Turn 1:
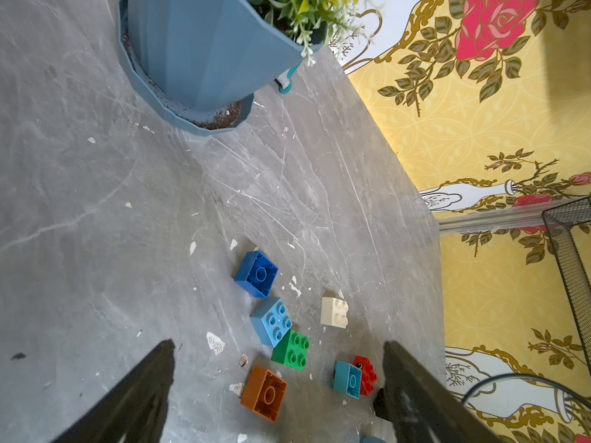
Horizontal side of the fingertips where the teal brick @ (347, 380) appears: right
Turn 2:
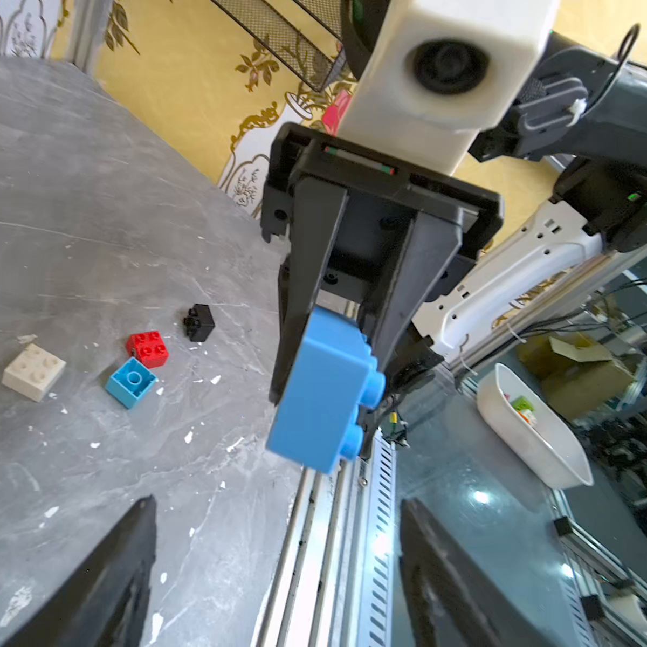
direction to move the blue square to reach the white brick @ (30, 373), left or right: left
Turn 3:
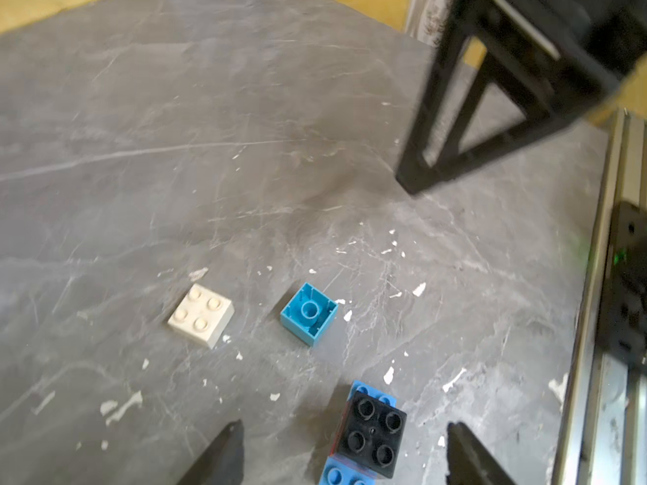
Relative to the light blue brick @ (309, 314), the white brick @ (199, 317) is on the left in the image.
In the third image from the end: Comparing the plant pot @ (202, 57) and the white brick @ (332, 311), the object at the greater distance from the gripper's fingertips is the white brick.
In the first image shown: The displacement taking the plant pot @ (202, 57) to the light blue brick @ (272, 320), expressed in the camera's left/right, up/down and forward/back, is 0.046 m to the right, 0.196 m down and 0.076 m forward.
